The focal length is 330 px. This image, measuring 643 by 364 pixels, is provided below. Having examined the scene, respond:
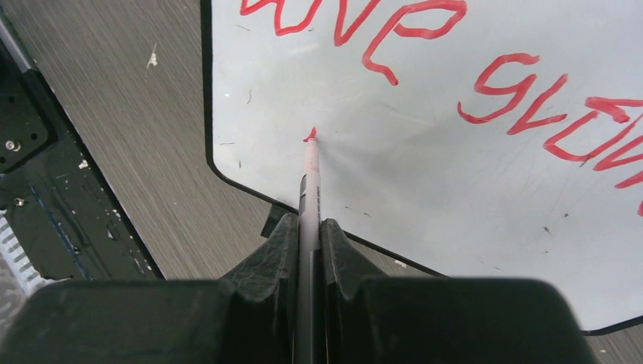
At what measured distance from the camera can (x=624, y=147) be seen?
0.422 feet

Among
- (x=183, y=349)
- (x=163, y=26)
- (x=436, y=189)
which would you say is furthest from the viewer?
(x=163, y=26)

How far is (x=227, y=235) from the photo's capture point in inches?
11.37

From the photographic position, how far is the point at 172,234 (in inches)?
11.61

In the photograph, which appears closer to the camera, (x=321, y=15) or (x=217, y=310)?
(x=217, y=310)

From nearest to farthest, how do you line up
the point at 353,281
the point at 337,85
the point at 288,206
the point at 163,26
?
the point at 353,281 → the point at 337,85 → the point at 288,206 → the point at 163,26

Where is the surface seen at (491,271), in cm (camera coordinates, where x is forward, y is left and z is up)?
(21.4, -11.5, -5.6)

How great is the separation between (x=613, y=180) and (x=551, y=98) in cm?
5.0

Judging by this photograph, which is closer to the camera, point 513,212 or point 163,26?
point 513,212

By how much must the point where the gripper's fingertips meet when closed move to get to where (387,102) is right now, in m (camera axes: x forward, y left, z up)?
(0.007, -0.036, 0.058)

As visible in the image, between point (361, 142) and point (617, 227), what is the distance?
0.424 ft

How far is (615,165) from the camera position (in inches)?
5.31

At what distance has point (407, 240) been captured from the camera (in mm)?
227

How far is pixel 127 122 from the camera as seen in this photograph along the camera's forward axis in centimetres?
29.5

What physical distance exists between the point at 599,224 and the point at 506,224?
4.0 cm

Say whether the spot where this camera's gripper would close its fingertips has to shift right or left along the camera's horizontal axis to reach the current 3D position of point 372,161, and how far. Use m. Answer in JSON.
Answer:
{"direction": "right", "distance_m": 0.035}

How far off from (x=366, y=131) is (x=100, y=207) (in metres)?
0.265

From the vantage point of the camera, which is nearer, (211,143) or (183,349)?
(183,349)

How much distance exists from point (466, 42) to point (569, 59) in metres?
0.036

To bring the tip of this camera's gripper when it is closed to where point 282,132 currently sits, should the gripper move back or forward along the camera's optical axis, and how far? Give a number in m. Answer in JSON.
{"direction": "forward", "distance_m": 0.050}

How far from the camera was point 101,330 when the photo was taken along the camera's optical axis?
0.031 metres

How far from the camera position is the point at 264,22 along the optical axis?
154 millimetres

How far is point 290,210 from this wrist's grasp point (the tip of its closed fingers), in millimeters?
109

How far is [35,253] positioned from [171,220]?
14.3 centimetres

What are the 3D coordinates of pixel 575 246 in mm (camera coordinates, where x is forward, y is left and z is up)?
(172, -138, -32)

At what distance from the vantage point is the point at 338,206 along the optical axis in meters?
0.230

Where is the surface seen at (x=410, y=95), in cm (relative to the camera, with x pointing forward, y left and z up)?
(14.9, -4.3, 4.1)
